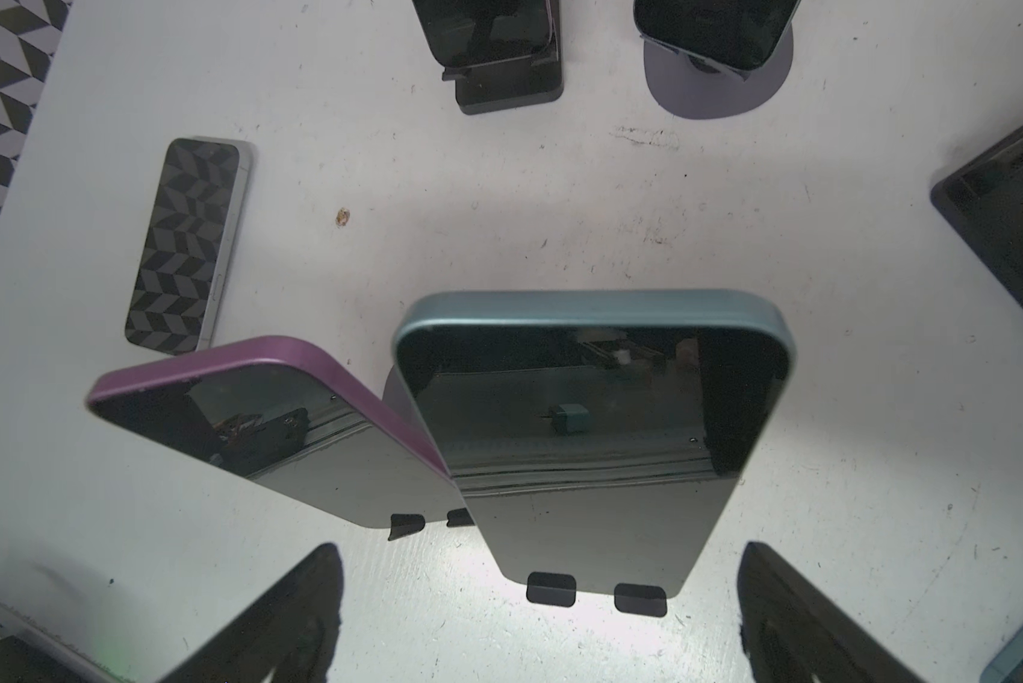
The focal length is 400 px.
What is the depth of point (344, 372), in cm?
11.3
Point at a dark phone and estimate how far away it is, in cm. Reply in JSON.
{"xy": [713, 8], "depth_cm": 17.7}
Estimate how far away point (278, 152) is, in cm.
29.9
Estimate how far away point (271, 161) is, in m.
0.300
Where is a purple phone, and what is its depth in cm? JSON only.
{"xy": [256, 405], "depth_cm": 11.1}
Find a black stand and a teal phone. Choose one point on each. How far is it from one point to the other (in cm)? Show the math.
Black stand: pixel (512, 84), depth ~ 25.0 cm
Teal phone: pixel (593, 402), depth ~ 7.8 cm
Difference in the image plane ~ 16.1 cm
Depth difference = 25.0 - 7.8 = 17.2 cm
Straight-line distance = sqrt(difference in the image plane**2 + depth difference**2) = sqrt(16.1**2 + 17.2**2) = 23.6 cm
